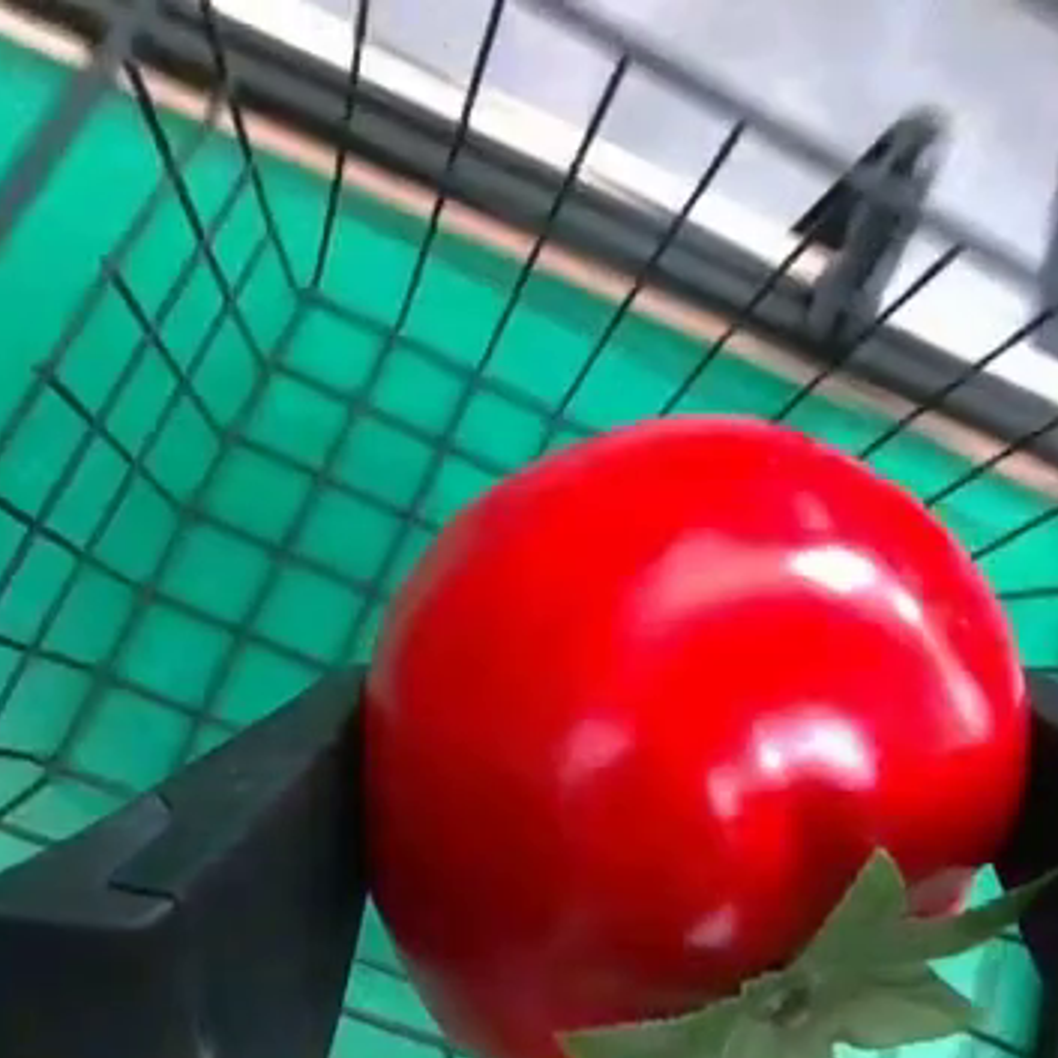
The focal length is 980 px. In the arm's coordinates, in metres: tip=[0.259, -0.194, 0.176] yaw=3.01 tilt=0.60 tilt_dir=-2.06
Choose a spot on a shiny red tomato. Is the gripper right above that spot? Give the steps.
Shiny red tomato: pixel (696, 735)
Going straight down, the gripper lands at: (698, 707)
Offset right in the image: about -0.012 m
Offset up in the image: about -0.003 m
Image right, in the arm's axes = (cos(yaw), sin(yaw)) = (cos(3.01), sin(3.01)) = (-0.991, 0.131)
Image up, in the arm's axes = (-sin(yaw), cos(yaw)) = (-0.131, -0.991)
Move = offset right * image right + offset up * image up = -0.012 * (-0.991, 0.131) + (-0.003) * (-0.131, -0.991) = (0.012, 0.001) m
Goal = tip + move = (0.259, -0.194) + (0.012, 0.001) = (0.271, -0.193) m
Distance to move = sqrt(0.012^2 + 0.001^2) = 0.012 m
Lined up (within 0.02 m)? 0.012 < 0.02, so yes
